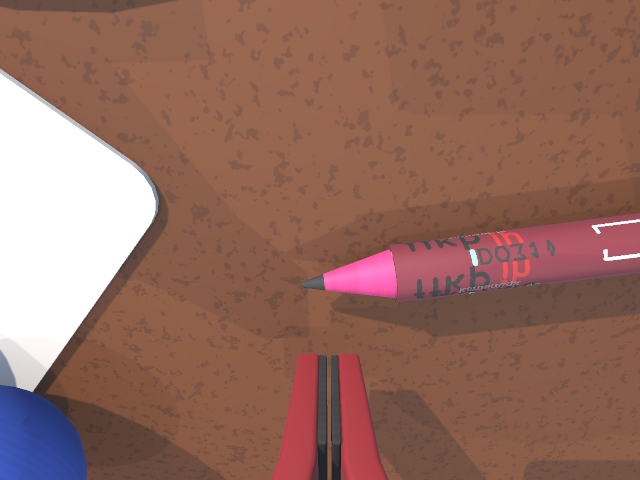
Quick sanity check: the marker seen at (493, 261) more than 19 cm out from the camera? Nope.
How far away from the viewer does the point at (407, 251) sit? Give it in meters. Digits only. 0.086
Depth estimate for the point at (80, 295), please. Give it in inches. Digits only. 4.0
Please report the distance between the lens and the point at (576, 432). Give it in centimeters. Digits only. 13.3
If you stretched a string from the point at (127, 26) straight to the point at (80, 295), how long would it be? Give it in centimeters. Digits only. 7.2
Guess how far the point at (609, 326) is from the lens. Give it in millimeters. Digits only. 110
